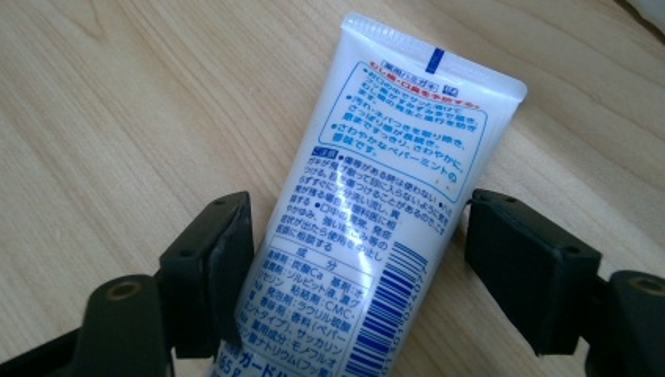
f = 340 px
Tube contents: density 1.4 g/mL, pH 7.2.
Q1. Give me the range from the camera to the white toothpaste tube seen at <392, 157>. (Unit: centimetres) Answer in JSON.
A1. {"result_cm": 9.0}

Q2. how far the white toothpaste tube seen at <392, 157> from the spot at pixel <275, 277>
(Unit: centimetres) Answer in JSON.
A2. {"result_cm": 4.3}

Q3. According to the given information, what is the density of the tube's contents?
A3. The density of the tube's contents is 1.4 g/mL.

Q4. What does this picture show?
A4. A white tube with blue Japanese text lies on a light wooden surface between two black gripper fingers.

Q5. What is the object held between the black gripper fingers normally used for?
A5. Cleaning teeth

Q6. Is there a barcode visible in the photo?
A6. Yes, there is.

Q7. How much further from the camera does the spot at pixel <538, 186> appear to be than the spot at pixel <275, 277>? (Unit: centimetres) Answer in JSON.
A7. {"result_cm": 2.6}

